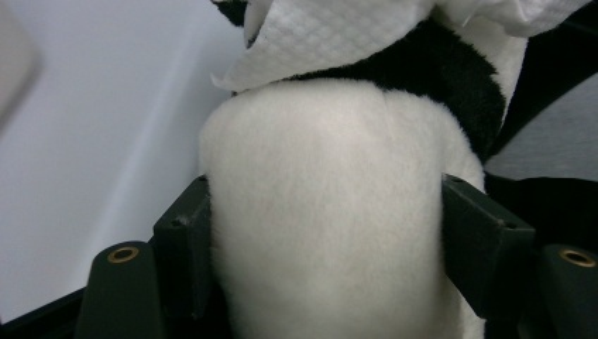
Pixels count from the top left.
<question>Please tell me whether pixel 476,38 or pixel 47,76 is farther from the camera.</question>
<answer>Pixel 47,76.</answer>
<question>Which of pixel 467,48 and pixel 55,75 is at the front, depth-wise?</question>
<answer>Pixel 467,48.</answer>
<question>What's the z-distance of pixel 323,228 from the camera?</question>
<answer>76 mm.</answer>
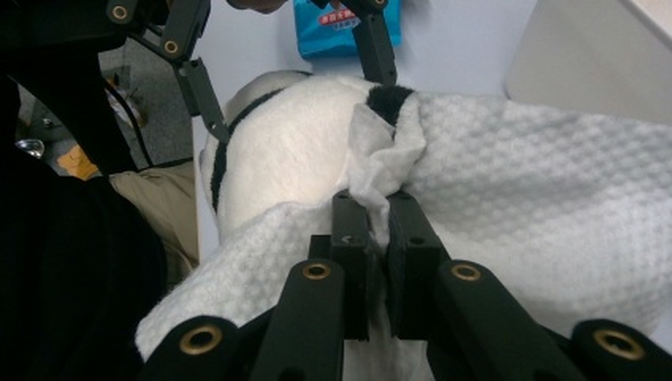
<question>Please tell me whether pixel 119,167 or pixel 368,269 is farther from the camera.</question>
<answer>Pixel 119,167.</answer>
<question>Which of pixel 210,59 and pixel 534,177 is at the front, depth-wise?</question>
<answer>Pixel 534,177.</answer>
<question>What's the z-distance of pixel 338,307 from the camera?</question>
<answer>60 mm.</answer>
